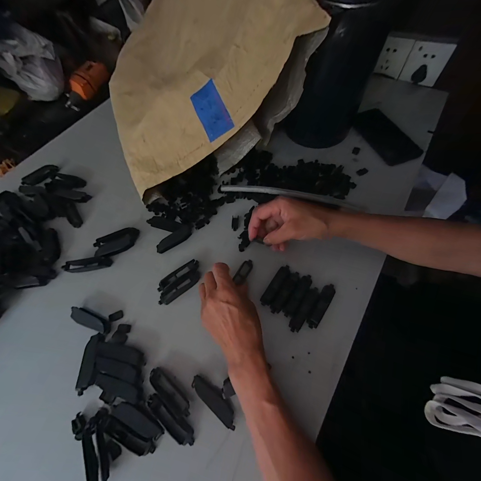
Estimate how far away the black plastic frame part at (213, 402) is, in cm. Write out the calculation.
Opposite edges: (193, 379), (235, 426)
Physical span: about 8.2 cm
Span in pixels = sqrt((235 - 193)^2 + (426 - 379)^2) = 63 px
Focal length: about 230 px
Depth = focal length * physical span / span in pixels = 230 * 8.2 / 63 = 29.9 cm
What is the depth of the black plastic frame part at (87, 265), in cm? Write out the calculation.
Opposite edges: (63, 269), (112, 260)
Physical span: about 8.7 cm
Span in pixels = sqrt((112 - 63)^2 + (269 - 260)^2) = 50 px
Depth = focal length * physical span / span in pixels = 230 * 8.7 / 50 = 40.0 cm
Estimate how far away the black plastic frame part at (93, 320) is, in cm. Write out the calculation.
Opposite edges: (71, 311), (110, 328)
Physical span: about 6.6 cm
Span in pixels = sqrt((110 - 71)^2 + (328 - 311)^2) = 43 px
Depth = focal length * physical span / span in pixels = 230 * 6.6 / 43 = 35.3 cm
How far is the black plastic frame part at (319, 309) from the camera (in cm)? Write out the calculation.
Opposite edges: (332, 284), (309, 328)
Physical span: about 7.4 cm
Span in pixels = sqrt((332 - 309)^2 + (328 - 284)^2) = 50 px
Depth = focal length * physical span / span in pixels = 230 * 7.4 / 50 = 34.0 cm
